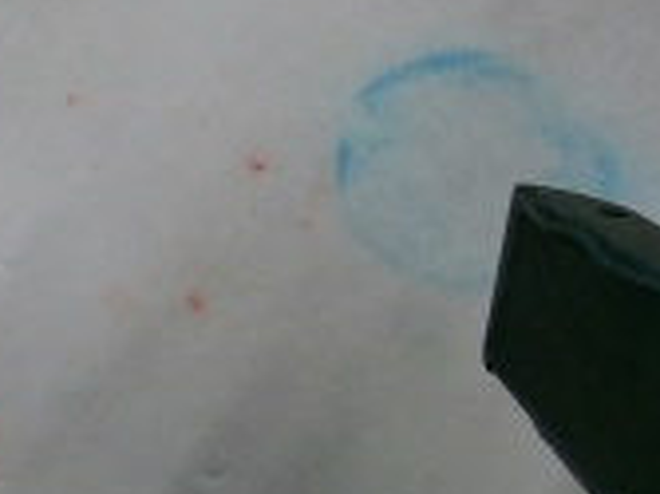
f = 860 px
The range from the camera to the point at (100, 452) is 133 millimetres.
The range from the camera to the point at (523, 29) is 173 millimetres.
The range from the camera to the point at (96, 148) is 163 millimetres.
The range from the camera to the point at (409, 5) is 177 millimetres.
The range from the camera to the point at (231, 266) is 150 millimetres.
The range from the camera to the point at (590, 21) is 173 millimetres.
